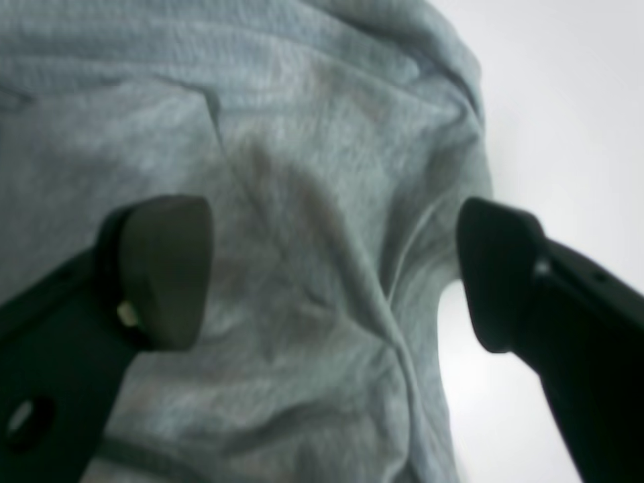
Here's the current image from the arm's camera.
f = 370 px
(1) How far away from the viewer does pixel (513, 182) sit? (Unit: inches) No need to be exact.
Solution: 8 inches
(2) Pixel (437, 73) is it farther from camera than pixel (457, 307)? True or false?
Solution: False
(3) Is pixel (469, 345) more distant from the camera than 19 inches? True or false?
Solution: False
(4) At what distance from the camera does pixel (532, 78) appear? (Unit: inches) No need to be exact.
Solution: 9 inches
